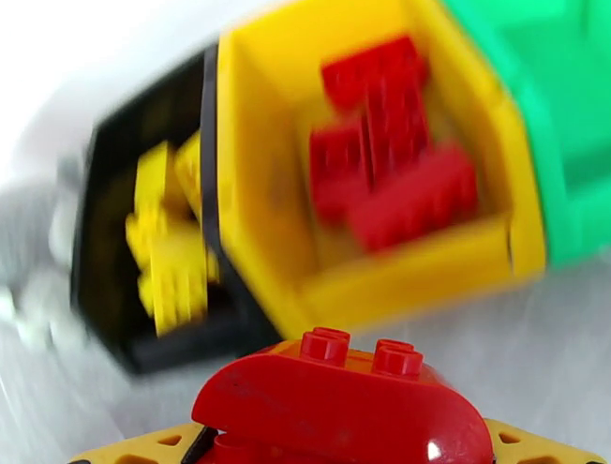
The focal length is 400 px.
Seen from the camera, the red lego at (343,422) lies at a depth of 6.1cm.
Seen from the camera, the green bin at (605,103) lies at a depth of 17.3cm.
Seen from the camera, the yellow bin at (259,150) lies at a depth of 19.4cm.
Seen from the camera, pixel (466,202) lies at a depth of 17.2cm.
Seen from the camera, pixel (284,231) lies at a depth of 18.6cm.
